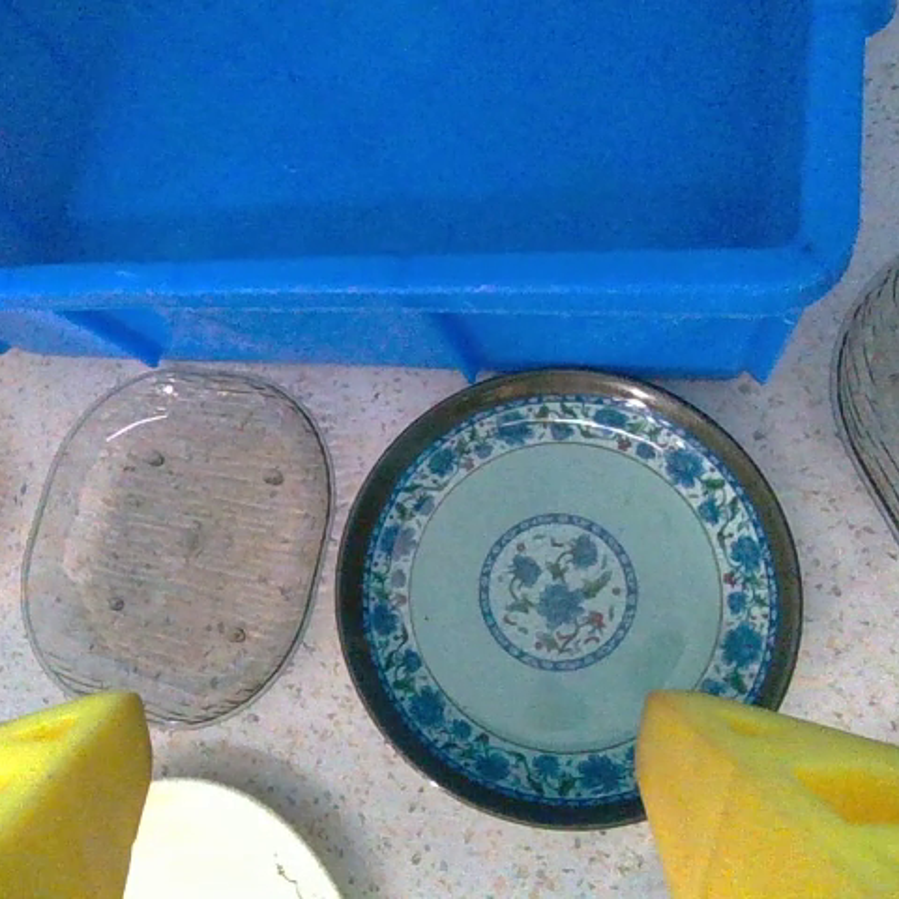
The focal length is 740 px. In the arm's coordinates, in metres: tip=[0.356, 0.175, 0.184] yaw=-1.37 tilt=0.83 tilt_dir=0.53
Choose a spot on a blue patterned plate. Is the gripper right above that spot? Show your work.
Blue patterned plate: pixel (568, 547)
Where the gripper would land: (562, 708)
Offset right in the image ≈ 0.007 m
Offset up in the image ≈ 0.053 m
Image right, in the arm's axes = (cos(yaw), sin(yaw)) = (cos(-1.37), sin(-1.37)) = (0.199, -0.980)
Image up, in the arm's axes = (-sin(yaw), cos(yaw)) = (0.980, 0.199)
Move = offset right · image right + offset up · image up = 0.007 · (0.199, -0.980) + 0.053 · (0.980, 0.199) = (0.053, 0.004) m
New position = tip + move = (0.356, 0.175) + (0.053, 0.004) = (0.409, 0.179) m
Distance to move = √(0.053² + 0.004²) = 0.053 m
Lined up (within 0.02 m)? 0.053 ≥ 0.02, so no
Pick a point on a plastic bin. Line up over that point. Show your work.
Plastic bin: pixel (472, 186)
Where the gripper would land: (562, 708)
Offset right in the image ≈ -0.018 m
Offset up in the image ≈ 0.206 m
Image right, in the arm's axes = (cos(yaw), sin(yaw)) = (cos(-1.37), sin(-1.37)) = (0.199, -0.980)
Image up, in the arm's axes = (-sin(yaw), cos(yaw)) = (0.980, 0.199)
Move = offset right · image right + offset up · image up = -0.018 · (0.199, -0.980) + 0.206 · (0.980, 0.199) = (0.198, 0.059) m
New position = tip + move = (0.356, 0.175) + (0.198, 0.059) = (0.554, 0.234) m
Distance to move = √(0.198² + 0.059²) = 0.207 m
Lined up before the move (within 0.02 m)? 0.207 ≥ 0.02, so no
